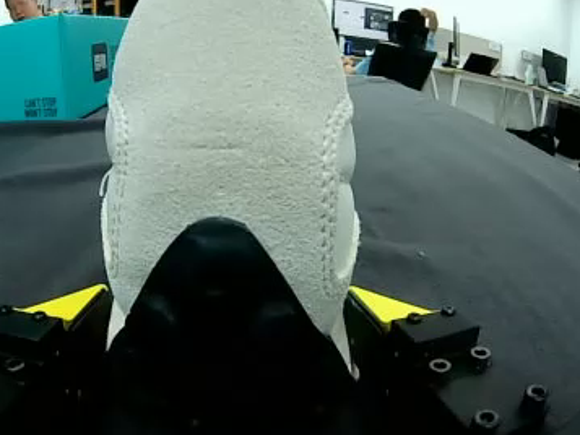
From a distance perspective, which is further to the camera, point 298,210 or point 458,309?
point 458,309

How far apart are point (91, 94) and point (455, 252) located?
459 millimetres

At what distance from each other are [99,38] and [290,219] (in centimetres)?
48.5

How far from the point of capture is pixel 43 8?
231.3 centimetres

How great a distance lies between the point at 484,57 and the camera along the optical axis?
2.643 meters

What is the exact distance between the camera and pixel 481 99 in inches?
126.21

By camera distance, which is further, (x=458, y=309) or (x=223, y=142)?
(x=458, y=309)

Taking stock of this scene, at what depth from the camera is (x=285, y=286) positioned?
0.234 feet

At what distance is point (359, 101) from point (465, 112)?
0.224 meters

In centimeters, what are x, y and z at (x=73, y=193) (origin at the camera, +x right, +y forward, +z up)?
(-14.7, 20.2, 1.2)

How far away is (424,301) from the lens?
151 mm

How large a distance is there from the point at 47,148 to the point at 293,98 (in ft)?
1.020

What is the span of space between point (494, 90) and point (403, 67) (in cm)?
208.2

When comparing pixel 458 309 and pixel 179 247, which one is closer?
pixel 179 247

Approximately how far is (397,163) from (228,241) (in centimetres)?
27.2

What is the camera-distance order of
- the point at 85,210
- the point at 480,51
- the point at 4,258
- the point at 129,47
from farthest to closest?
the point at 480,51
the point at 85,210
the point at 4,258
the point at 129,47

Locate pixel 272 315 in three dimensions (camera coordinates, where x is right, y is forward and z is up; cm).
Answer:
(-0.3, 7.0, -2.1)

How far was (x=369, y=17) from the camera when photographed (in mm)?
2719

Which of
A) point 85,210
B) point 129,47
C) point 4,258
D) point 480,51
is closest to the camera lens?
point 129,47

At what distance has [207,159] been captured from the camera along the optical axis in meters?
0.066

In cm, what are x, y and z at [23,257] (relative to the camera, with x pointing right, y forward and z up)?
(-13.5, 13.9, -2.7)

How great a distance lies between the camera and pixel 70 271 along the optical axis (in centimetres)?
13.9

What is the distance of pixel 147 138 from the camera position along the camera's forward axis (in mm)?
65
